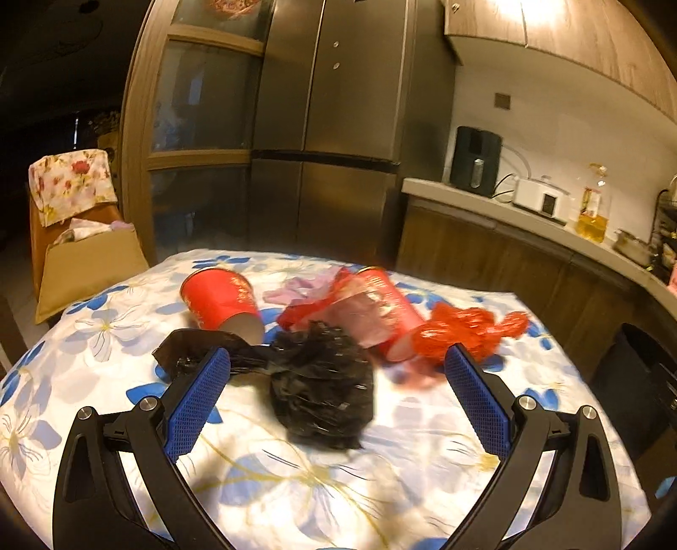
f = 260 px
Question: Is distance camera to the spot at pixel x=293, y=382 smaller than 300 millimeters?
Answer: Yes

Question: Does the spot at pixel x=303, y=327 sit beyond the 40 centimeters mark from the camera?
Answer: No

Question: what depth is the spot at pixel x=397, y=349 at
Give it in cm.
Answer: 23.2 centimeters

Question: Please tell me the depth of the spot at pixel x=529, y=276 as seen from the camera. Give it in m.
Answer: 0.692 meters

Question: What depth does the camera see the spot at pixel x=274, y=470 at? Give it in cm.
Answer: 13.5 centimeters

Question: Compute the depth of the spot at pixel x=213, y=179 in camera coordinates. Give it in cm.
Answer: 106.7 centimeters

